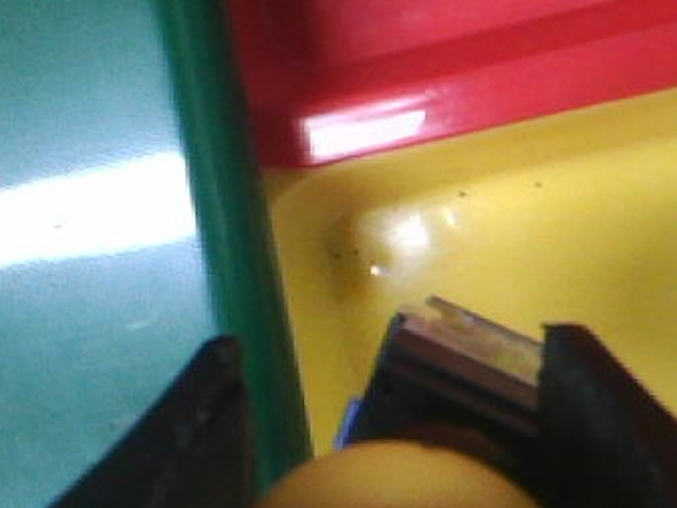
**Question:** How far are the spot at pixel <452, 273> and the spot at pixel <397, 436> from each other (inches)? Answer in JSON.
**Answer:** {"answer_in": 5.1}

**Question:** Can you tell how far the spot at pixel <444, 331> is from the camera (inches)? Answer in JSON.
**Answer:** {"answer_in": 5.7}

**Question:** Relative to the spot at pixel <397, 436>, how far back does the spot at pixel <125, 190> sit (inches)? Answer in JSON.
**Answer:** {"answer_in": 2.7}

**Question:** How far is the spot at pixel <133, 414> from me, looking through this camera (inches)? Answer in JSON.
**Answer:** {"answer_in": 7.5}

**Question:** Estimate depth: the spot at pixel <353, 339>. Measure in inches. Answer in JSON.
**Answer:** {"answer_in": 9.8}

